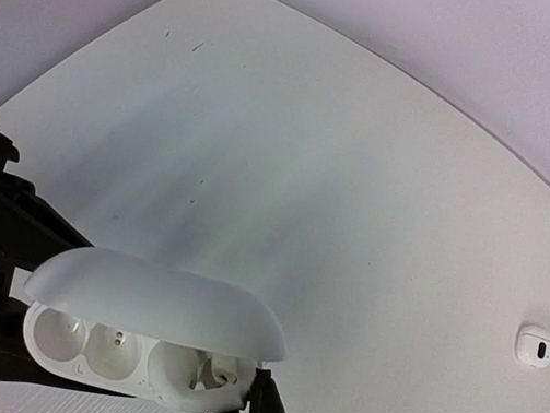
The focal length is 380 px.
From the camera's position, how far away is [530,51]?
391 mm

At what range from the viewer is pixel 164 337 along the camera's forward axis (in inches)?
2.89

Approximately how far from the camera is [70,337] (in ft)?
0.269

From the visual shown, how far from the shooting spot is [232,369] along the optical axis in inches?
3.51

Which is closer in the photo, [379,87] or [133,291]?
[133,291]

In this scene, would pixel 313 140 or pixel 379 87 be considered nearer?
pixel 313 140

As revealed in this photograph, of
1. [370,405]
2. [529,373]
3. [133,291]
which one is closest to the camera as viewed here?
[133,291]

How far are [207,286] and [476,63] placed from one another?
21.21 inches

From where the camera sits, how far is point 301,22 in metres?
0.568

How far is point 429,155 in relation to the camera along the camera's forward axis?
464 millimetres

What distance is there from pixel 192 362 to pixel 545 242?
514 mm

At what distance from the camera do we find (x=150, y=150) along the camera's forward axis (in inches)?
16.83

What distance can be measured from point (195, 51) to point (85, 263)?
20.03 inches

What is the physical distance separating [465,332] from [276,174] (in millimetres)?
278

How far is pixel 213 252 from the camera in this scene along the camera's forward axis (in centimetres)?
37.7

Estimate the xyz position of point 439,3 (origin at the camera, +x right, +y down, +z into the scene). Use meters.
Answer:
(0.233, -0.278, 0.438)

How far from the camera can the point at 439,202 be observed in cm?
43.2

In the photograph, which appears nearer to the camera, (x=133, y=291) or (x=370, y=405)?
(x=133, y=291)

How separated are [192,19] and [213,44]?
0.260ft

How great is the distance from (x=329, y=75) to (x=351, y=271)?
284 millimetres

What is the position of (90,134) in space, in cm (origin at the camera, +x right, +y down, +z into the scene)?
(-23.2, -9.2, 43.0)

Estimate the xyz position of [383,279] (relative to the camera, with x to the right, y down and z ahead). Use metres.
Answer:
(0.115, 0.076, 0.381)

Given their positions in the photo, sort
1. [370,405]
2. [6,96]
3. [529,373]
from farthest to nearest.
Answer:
[6,96] → [529,373] → [370,405]
